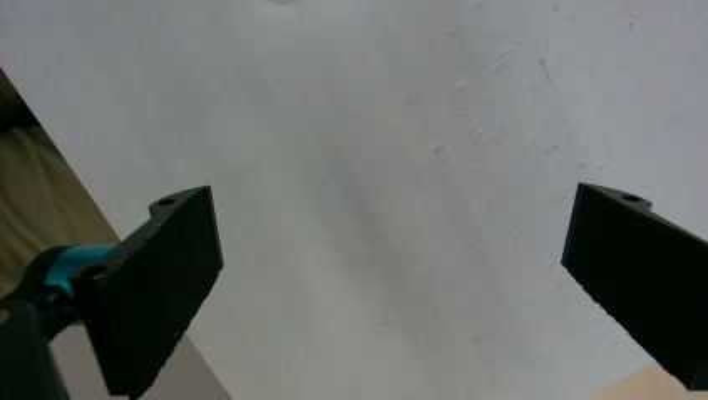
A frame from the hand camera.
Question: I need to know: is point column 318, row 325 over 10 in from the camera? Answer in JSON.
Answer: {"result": false}

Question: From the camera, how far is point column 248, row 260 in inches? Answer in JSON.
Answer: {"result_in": 7.6}

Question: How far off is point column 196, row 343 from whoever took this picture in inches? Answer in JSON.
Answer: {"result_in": 7.8}

